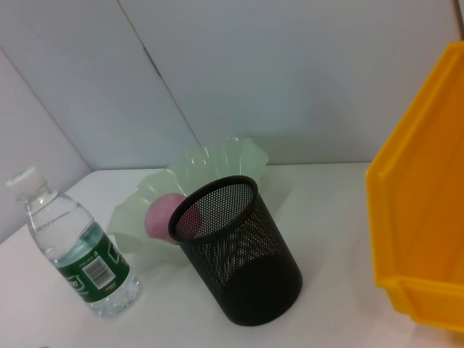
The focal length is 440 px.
How far does the bottle extend at its longest? -> 17.9 cm
How much length does the pen holder have? -> 12.8 cm
Report the point-to-point distance between the bottle at (75, 250) and the plate at (217, 163). -> 22.9 cm
What's the actual width across the pen holder? -> 7.5 cm
